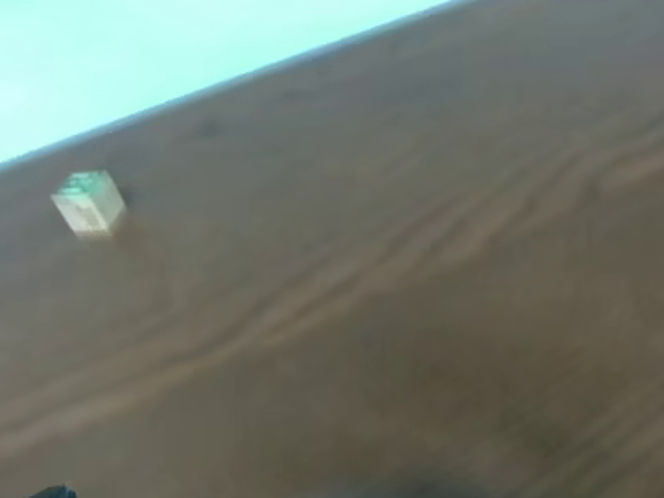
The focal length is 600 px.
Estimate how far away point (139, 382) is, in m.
0.310
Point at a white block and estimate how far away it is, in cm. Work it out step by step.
Position in the image: (89, 203)
Opposite edges: (72, 174), (110, 231)
Size in pixels = √((110 - 72)² + (231 - 174)²) = 69 px
Actual size ≈ 4.6 cm
Depth = focal length · actual size / size in pixels = 600 · 4.6 / 69 = 40.0 cm
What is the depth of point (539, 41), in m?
0.513
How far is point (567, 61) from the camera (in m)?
0.477
